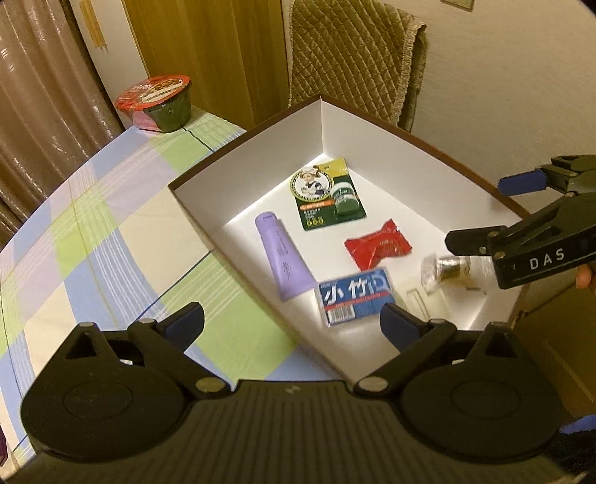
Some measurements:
How long is the blue card pack located at <354, 298>? Answer in m.
Approximately 0.079 m

Taking depth into account, what's the distance between the blue card pack located at <354, 298> and the white box located at <261, 160>? Answer in m.
Approximately 0.212 m

distance camera the blue card pack located at <354, 298>
Answer in m.
Approximately 0.281 m

